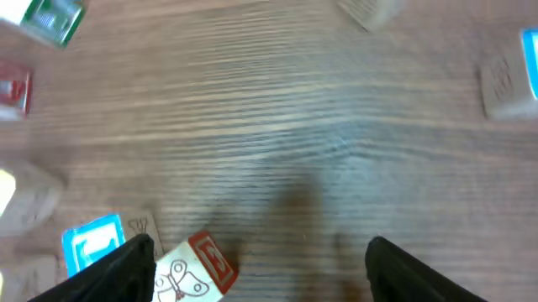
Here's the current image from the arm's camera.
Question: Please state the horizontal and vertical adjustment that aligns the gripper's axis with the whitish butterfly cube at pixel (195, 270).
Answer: The gripper should go 3.1 cm left and 2.6 cm down.

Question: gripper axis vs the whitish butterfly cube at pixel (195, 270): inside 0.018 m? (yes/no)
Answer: No.

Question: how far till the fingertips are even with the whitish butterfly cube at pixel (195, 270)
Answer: I'd say 1.3 cm.

